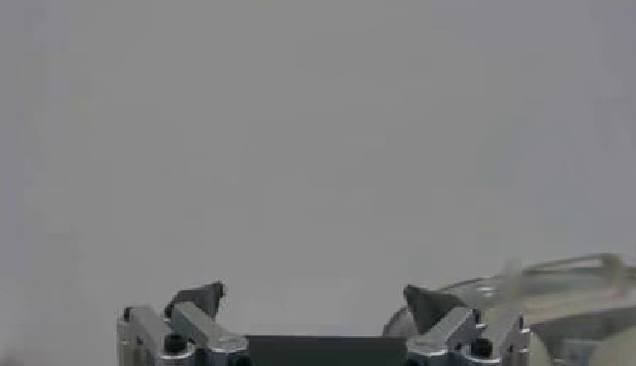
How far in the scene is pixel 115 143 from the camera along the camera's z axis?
66.4 cm

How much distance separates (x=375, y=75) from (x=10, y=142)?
21.35 inches

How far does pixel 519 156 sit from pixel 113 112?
1.962ft

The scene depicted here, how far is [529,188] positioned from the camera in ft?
2.290

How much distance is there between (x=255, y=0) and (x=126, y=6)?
18.7 centimetres

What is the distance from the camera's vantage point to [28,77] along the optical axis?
0.652 meters

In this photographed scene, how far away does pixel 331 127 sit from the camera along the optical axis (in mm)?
687

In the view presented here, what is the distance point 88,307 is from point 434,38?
25.45 inches

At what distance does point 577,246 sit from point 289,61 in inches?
20.08

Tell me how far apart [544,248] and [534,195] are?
8.0 centimetres

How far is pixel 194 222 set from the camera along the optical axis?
2.215ft

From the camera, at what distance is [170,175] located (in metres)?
0.671

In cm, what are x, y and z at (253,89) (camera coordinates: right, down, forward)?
(-9.5, -13.7, 67.7)

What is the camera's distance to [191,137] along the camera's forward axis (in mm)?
672

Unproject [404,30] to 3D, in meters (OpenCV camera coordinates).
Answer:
(0.127, -0.226, 0.692)

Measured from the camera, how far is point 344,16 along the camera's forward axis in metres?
0.684

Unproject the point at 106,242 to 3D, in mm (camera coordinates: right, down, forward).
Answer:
(-310, 87, 666)

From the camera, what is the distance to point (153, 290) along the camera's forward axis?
2.209ft
